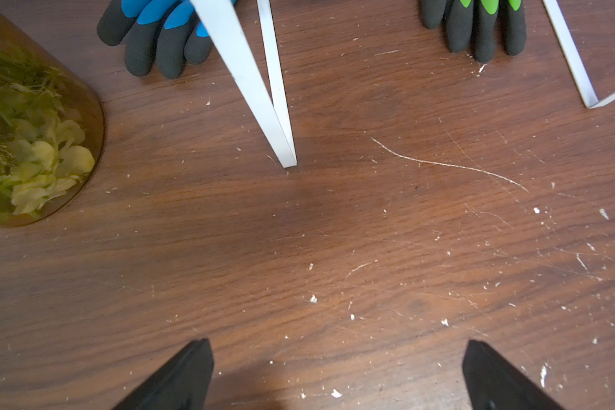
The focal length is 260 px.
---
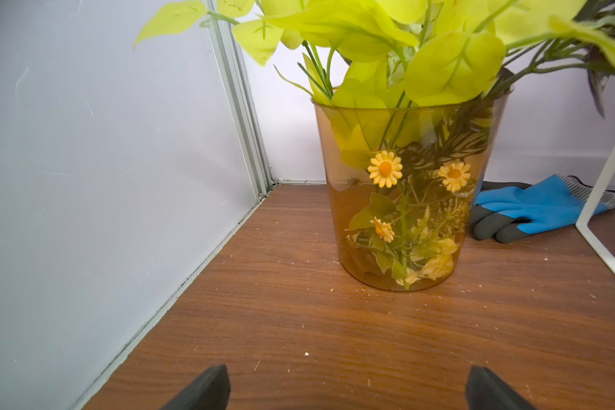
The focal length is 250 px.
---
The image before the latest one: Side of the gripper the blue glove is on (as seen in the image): left
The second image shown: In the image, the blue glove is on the right.
